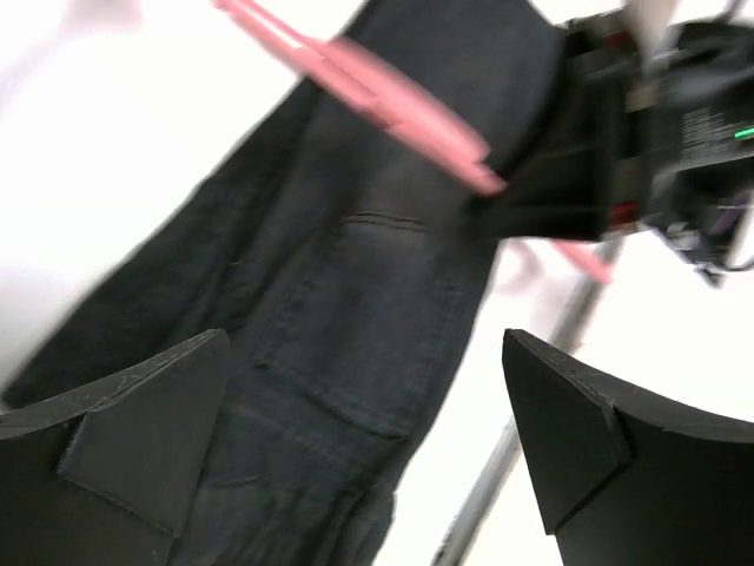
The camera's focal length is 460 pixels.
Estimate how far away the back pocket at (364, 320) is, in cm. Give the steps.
Physical size ≈ 14.0 cm
Opposite edges: (325, 409), (410, 221)
Size in pixels = sqrt((410 - 325)^2 + (409 - 221)^2) = 206 px
Depth = focal length * physical size / size in pixels = 460 * 14.0 / 206 = 31.3 cm
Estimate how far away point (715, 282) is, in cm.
48.3
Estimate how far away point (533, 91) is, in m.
0.377
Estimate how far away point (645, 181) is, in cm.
22.7
